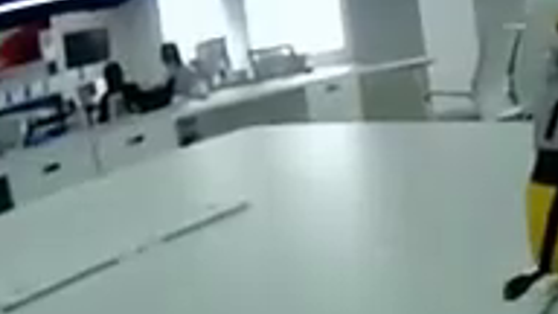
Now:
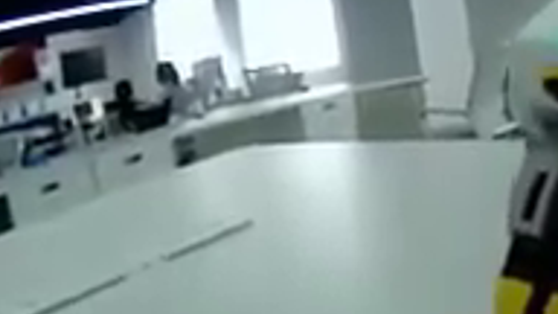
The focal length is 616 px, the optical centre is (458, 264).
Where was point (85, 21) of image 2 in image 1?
[90, 2]
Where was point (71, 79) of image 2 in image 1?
[74, 60]
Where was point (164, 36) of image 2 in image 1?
[168, 17]
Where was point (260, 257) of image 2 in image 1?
[258, 239]
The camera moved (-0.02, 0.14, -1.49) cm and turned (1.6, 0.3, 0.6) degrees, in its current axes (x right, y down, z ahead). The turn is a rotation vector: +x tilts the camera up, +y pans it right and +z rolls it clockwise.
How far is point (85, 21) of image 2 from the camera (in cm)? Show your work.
Same point in image 1: (90, 2)
Lens distortion: too large to triangulate
Depth by eye: about 589.2 cm
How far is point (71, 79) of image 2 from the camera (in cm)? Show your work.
Same point in image 1: (74, 60)
Lens distortion: too large to triangulate
Depth by eye: about 435.3 cm
